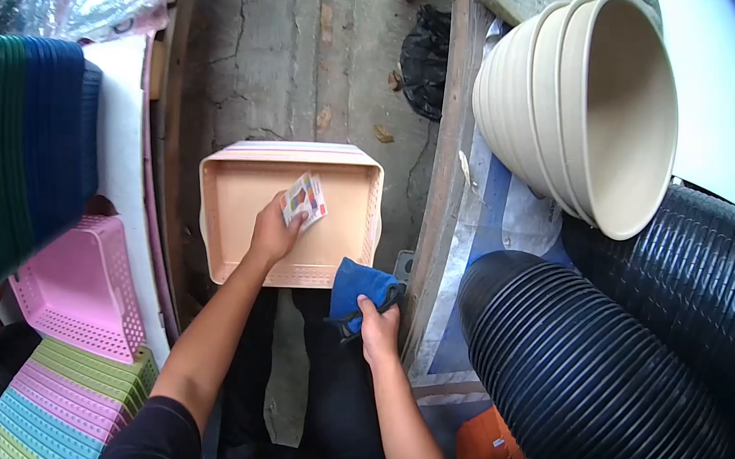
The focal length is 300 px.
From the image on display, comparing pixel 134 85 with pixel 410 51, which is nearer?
pixel 134 85

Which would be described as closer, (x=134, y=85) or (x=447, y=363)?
(x=134, y=85)

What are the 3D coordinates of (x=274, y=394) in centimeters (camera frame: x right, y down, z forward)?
(-40.8, 76.0, 116.5)

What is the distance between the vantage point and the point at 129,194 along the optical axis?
0.343 metres

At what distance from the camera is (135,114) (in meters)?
0.303

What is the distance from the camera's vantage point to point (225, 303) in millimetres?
362

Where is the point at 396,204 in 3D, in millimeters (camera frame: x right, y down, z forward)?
(93, -81, 948)

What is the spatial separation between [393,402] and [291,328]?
76.2cm

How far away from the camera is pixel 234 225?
60.7cm

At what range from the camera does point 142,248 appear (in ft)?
1.236

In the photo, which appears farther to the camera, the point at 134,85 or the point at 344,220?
the point at 344,220

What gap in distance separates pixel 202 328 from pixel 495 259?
439 millimetres

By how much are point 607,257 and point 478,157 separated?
25.5 centimetres

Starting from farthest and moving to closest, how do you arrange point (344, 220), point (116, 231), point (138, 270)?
point (344, 220) > point (138, 270) > point (116, 231)

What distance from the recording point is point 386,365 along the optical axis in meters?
0.415

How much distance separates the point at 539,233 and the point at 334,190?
1.384 feet

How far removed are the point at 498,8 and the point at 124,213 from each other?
62.6 cm

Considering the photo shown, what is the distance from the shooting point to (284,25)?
2.195ft

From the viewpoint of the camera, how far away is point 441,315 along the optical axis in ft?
1.671

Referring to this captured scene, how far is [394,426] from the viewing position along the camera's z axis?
375mm

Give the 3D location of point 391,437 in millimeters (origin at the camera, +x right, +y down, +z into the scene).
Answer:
(46, 314, 370)

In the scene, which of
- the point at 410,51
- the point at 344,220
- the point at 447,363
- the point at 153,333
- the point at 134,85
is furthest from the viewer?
the point at 410,51

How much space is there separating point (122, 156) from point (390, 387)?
53.5 centimetres
